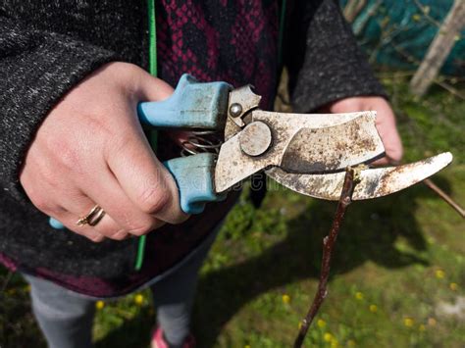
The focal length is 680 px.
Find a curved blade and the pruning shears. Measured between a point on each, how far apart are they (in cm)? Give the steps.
Curved blade: at (366, 183), depth ≈ 31.0 cm
Pruning shears: at (276, 145), depth ≈ 32.2 cm
Difference across the image ≈ 4.4 cm
Depth difference = 32.2 - 31.0 = 1.2 cm
Straight-line distance = sqrt(difference across the image^2 + depth difference^2) = sqrt(4.4^2 + 1.2^2) = 4.6 cm
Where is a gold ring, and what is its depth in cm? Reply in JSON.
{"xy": [91, 217], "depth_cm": 30.4}
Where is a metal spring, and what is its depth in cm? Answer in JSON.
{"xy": [201, 142], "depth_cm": 34.1}
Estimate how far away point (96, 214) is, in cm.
30.4
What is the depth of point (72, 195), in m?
0.294
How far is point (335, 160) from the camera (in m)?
0.314
